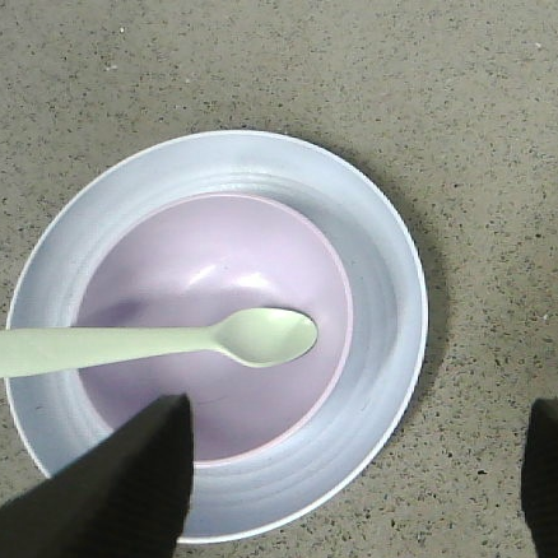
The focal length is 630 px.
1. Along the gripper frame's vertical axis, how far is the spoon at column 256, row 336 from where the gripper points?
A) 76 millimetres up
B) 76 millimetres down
B
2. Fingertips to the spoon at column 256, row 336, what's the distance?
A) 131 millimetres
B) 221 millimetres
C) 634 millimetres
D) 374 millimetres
B
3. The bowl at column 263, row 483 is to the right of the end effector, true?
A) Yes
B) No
B
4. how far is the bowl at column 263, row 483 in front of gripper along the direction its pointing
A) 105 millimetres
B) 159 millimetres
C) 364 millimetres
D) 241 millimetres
B
